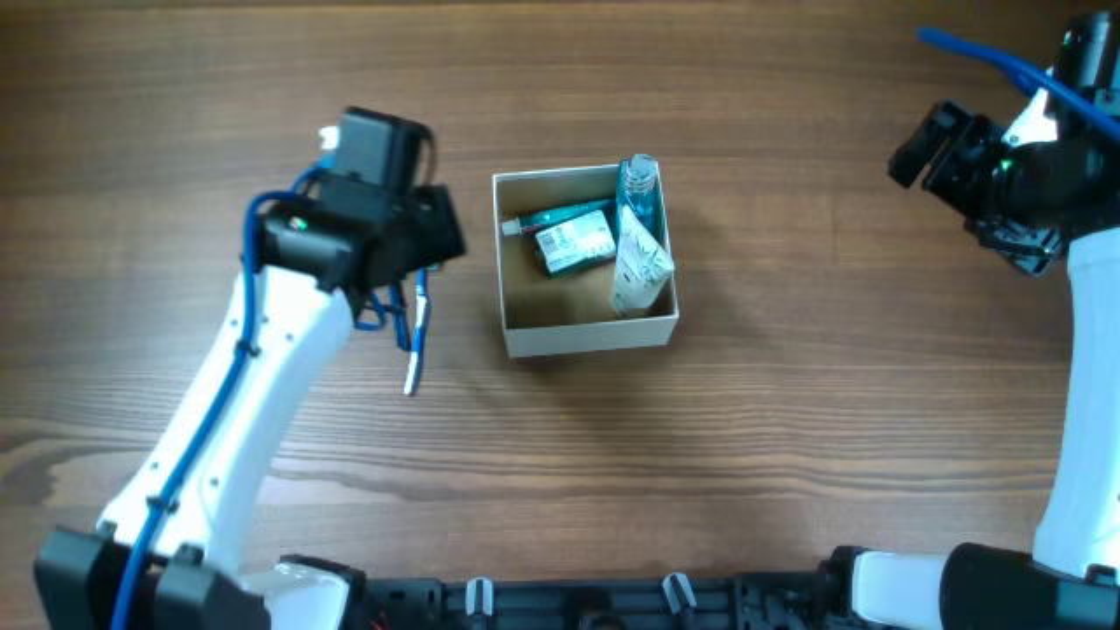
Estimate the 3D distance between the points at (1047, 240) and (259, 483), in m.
0.566
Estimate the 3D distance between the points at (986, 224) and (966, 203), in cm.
2.2
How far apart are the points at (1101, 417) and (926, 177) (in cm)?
23.5
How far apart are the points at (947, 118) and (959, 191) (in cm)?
5.8
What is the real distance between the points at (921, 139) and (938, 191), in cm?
4.4
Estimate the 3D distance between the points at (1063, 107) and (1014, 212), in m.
0.074
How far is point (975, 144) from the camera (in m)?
0.576
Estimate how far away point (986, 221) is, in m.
0.577
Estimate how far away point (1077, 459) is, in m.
0.419
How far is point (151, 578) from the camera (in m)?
0.469
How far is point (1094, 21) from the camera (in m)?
0.474
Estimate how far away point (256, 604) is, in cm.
44.3
